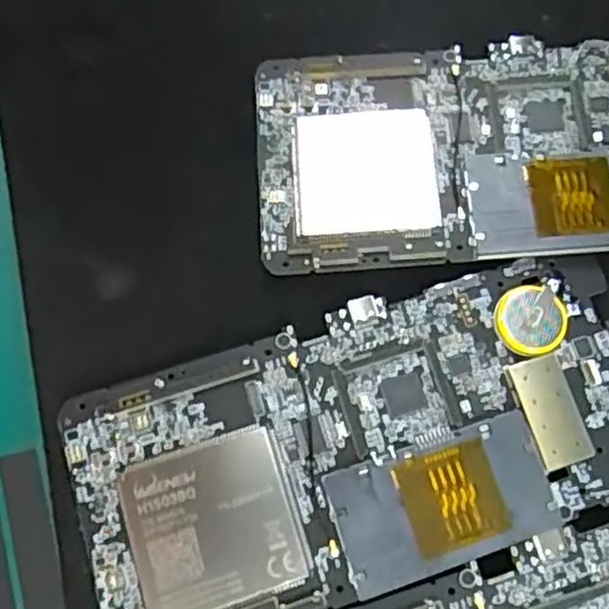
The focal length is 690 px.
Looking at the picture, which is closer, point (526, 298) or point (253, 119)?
point (526, 298)

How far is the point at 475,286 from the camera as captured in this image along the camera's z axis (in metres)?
0.196

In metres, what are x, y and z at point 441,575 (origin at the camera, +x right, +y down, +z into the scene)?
(0.036, 0.070, 0.178)

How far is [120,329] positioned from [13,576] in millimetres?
71

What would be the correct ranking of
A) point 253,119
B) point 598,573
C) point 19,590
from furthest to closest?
point 253,119
point 19,590
point 598,573

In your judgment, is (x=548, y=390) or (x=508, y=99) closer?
(x=548, y=390)

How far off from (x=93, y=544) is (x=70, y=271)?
0.076 m

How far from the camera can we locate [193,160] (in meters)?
0.220

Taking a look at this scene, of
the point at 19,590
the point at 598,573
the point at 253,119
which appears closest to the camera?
the point at 598,573

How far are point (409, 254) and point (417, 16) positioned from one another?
8.8 cm

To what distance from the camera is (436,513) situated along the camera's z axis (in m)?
0.180

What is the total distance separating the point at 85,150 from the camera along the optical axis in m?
0.218

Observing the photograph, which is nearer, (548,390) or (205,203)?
(548,390)

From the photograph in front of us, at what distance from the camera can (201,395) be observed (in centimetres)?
19.2

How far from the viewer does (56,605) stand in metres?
0.194

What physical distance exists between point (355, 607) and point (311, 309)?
3.16 inches

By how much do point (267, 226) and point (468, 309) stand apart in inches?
2.51

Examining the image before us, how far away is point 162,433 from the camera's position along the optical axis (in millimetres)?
190

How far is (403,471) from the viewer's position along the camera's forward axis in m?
0.182

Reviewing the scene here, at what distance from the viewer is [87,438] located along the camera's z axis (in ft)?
0.624

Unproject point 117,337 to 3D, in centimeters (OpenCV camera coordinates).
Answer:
(-5.2, 0.9, 20.0)

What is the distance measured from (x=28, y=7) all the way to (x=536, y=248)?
0.577 feet

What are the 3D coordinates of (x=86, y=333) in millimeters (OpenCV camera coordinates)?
(-60, 8, 199)
